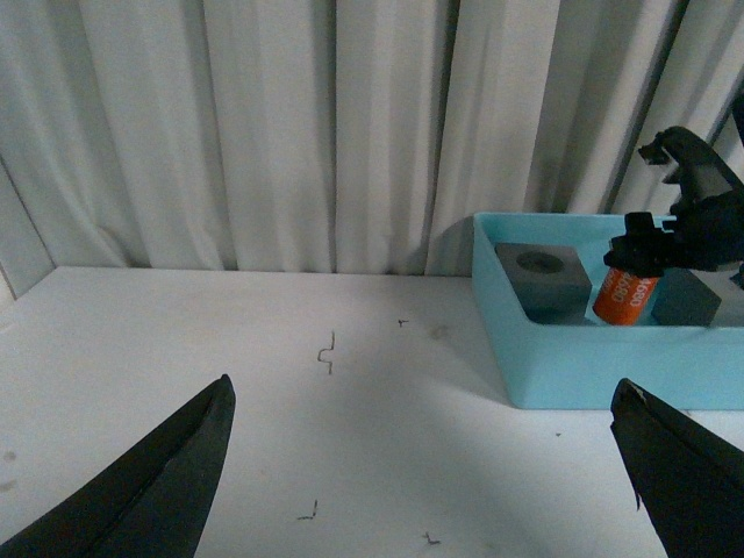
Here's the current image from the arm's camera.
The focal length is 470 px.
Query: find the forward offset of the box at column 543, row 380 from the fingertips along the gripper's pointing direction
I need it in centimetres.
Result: 23.3 cm.
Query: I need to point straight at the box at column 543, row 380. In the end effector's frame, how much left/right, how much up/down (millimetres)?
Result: Right 143 mm; down 207 mm.
